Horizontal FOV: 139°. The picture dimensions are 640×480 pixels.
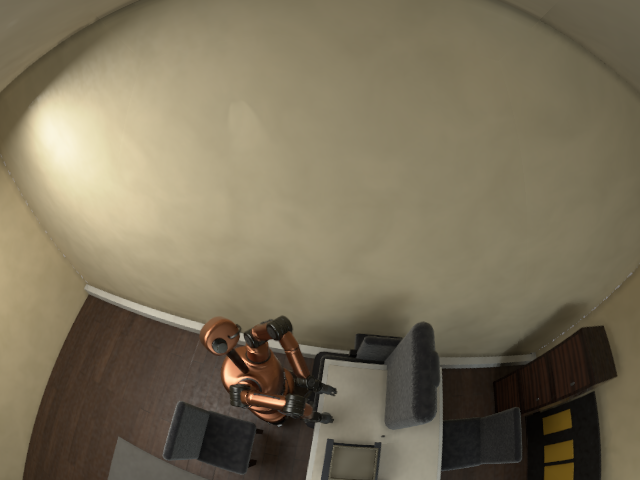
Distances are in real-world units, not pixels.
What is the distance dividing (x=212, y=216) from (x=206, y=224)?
86 millimetres

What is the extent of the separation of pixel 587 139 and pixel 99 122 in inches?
86.75

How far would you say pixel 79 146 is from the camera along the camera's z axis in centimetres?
99.9

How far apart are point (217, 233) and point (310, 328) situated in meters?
1.139

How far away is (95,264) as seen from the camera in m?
2.042

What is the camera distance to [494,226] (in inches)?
41.20

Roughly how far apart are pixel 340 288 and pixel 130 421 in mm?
2481

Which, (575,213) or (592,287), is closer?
(575,213)

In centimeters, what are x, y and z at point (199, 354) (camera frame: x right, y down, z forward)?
(-121.0, 115.0, 229.3)

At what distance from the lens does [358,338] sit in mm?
1988

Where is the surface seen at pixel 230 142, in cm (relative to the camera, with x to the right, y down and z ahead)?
(-35.1, -38.3, 94.9)

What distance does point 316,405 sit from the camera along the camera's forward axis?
1504mm

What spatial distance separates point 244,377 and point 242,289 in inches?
24.87

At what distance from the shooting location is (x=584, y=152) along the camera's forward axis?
662 mm

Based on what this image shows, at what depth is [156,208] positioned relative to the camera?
1.286 meters

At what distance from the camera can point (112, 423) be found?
63.17 inches

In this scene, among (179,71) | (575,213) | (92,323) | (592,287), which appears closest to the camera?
(179,71)

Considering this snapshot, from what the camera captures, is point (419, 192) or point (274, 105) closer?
point (274, 105)

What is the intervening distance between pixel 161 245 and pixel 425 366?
1.717 m

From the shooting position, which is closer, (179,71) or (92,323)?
(179,71)

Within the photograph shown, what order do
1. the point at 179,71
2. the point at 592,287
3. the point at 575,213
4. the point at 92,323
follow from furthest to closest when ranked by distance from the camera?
1. the point at 92,323
2. the point at 592,287
3. the point at 575,213
4. the point at 179,71

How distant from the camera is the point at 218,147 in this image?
97.0 cm

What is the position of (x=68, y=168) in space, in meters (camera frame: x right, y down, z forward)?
(-1.651, -0.469, 1.127)
